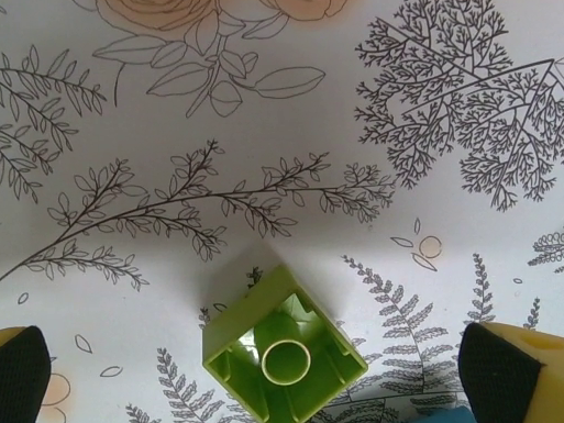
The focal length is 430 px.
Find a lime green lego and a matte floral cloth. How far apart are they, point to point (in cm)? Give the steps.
Lime green lego: pixel (274, 349), depth: about 12.3 cm
Matte floral cloth: pixel (144, 115), depth: about 12.0 cm
Gap across the image: about 7.6 cm
Depth gap = 12.3 - 12.0 = 0.3 cm
Total distance = sqrt(gap across the image^2 + depth gap^2) = sqrt(7.6^2 + 0.3^2) = 7.6 cm
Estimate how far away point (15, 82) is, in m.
0.116
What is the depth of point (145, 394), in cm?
13.3
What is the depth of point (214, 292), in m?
0.130
